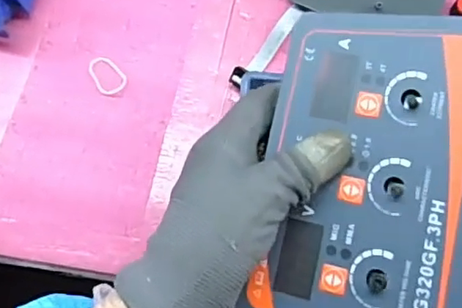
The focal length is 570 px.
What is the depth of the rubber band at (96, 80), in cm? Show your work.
Edges: (91, 59), (120, 92)
Real size ≈ 3.5 cm
Size in pixels = √((120 - 91)² + (92 - 59)²) = 44 px
Distance = focal length · real size / size in pixels = 570 · 3.5 / 44 = 45.3 cm
